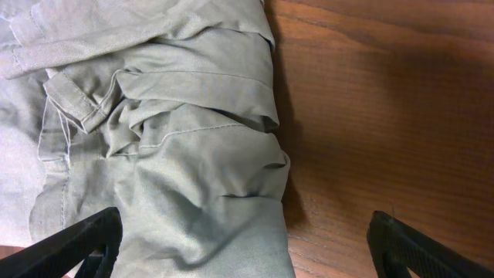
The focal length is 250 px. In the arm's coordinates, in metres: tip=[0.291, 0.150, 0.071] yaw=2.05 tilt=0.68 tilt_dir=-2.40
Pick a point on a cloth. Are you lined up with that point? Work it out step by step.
Cloth: at (158, 147)
Going straight down, the gripper lands at: (264, 217)
Offset right in the image ≈ -0.070 m
Offset up in the image ≈ 0.044 m
Image right, in the arm's axes = (cos(yaw), sin(yaw)) = (cos(2.05), sin(2.05)) = (-0.461, 0.887)
Image up, in the arm's axes = (-sin(yaw), cos(yaw)) = (-0.887, -0.461)
Move = offset right × image right + offset up × image up = -0.070 × (-0.461, 0.887) + 0.044 × (-0.887, -0.461) = (-0.007, -0.082) m
New position = tip + move = (0.291, 0.150) + (-0.007, -0.082) = (0.284, 0.068) m
Distance to move = √((-0.007)² + (-0.082)²) = 0.082 m
Lined up (within 0.02 m)? 0.082 ≥ 0.02, so no
